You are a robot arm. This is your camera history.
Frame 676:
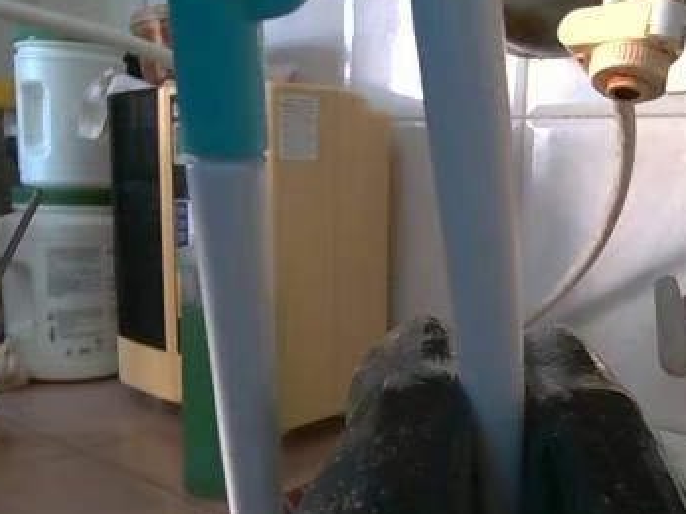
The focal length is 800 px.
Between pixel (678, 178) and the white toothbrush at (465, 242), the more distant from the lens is pixel (678, 178).
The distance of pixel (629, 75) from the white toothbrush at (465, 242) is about 36.1 centimeters.
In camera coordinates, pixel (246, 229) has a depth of 7.7 centimeters.
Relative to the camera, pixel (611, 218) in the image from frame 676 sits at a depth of 53.8 centimeters.
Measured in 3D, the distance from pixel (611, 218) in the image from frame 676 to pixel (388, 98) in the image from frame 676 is 27.9 centimeters.
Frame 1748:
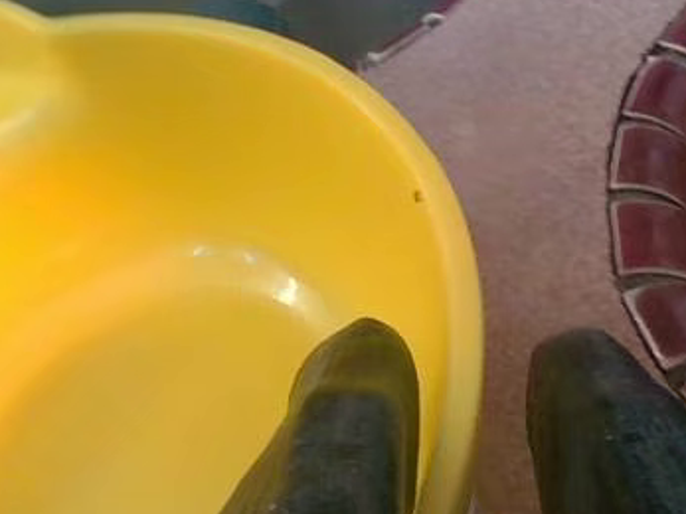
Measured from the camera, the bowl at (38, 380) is 16.9 centimeters away.
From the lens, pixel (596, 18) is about 18.6 centimeters away.
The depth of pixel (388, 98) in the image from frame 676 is 74.6 centimeters.
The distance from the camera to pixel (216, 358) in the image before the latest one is 8.1 centimeters.
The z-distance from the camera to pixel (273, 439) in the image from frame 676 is 8.4 centimeters.
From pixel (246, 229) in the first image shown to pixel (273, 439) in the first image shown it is 2.3 centimeters.
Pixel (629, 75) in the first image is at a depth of 39.5 centimeters.
